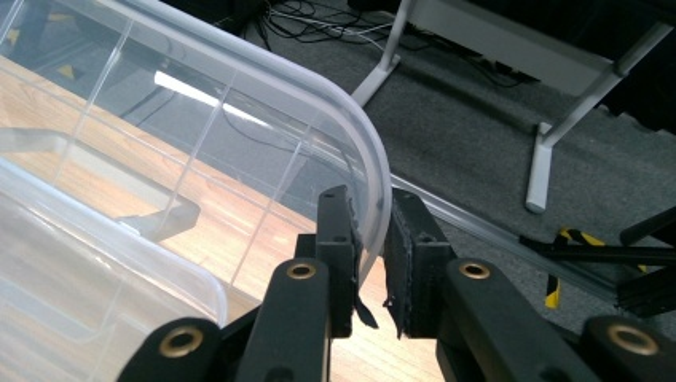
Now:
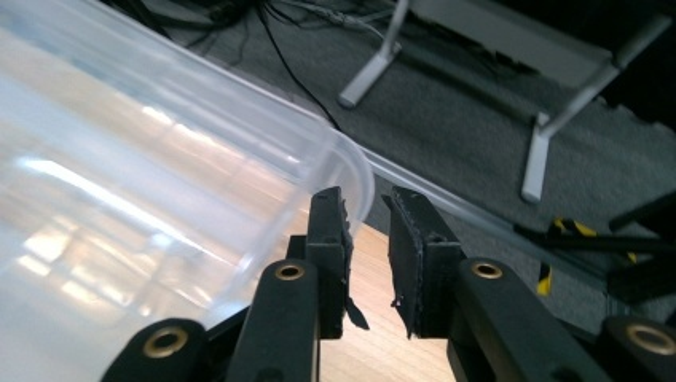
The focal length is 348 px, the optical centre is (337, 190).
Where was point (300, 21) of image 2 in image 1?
[299, 35]
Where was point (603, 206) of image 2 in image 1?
[610, 215]
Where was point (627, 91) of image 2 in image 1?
[630, 98]
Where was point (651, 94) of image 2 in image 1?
[654, 101]
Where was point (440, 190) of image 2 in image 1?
[443, 201]
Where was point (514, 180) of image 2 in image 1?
[517, 190]
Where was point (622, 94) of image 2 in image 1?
[625, 102]
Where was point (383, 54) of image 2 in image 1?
[382, 66]
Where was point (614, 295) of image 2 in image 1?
[626, 307]
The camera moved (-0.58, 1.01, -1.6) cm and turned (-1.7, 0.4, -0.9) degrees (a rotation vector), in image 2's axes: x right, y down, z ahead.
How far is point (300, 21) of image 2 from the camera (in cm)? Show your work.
Same point in image 1: (299, 35)
Lens distortion: small
Without the rotation = (299, 35) rotated by (1.7, -0.4, 0.9) degrees = (299, 22)
Parallax in x = 299 - 300 = -1 px, too small to triangulate
Depth by eye ≈ 159.3 cm
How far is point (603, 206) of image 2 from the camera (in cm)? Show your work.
Same point in image 1: (610, 215)
Lens distortion: small
Without the rotation = (610, 215) rotated by (1.7, -0.4, 0.9) degrees = (605, 209)
Parallax in y = 209 - 206 = 3 px, too small to triangulate
Depth by eye ≈ 136.8 cm
